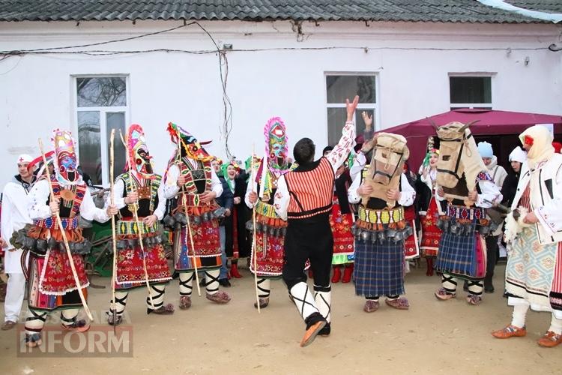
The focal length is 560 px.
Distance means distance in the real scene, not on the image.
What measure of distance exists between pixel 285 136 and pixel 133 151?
1.63 m

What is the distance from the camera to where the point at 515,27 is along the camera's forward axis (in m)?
10.7

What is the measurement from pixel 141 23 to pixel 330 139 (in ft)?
12.9

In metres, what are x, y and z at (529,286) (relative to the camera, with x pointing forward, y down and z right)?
(4.82, 0.85, 2.14)

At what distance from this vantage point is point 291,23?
32.6 ft

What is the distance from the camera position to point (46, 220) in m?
5.08

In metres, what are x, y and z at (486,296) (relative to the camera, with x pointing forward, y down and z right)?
(6.57, 1.28, 2.41)

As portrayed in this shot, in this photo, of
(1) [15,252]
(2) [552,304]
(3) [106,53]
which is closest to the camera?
(2) [552,304]

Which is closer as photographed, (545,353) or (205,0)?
(545,353)

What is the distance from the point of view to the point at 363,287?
593 cm

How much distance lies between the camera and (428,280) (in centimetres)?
761

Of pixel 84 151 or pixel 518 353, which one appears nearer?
pixel 518 353

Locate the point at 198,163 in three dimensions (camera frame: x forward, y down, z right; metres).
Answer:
(6.33, -0.28, -0.93)

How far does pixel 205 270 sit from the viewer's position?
6.34 meters

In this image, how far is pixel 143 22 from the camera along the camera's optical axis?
9625 millimetres

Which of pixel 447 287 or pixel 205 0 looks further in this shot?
pixel 205 0

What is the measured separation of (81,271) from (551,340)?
425 centimetres

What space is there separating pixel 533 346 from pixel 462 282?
8.21 feet

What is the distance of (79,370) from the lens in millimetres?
4508

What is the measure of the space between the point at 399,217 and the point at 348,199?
801 mm

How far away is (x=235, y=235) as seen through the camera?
8125 millimetres

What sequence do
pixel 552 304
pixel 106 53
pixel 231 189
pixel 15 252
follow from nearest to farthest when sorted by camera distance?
pixel 552 304 < pixel 15 252 < pixel 231 189 < pixel 106 53

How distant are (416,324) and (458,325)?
16.1 inches
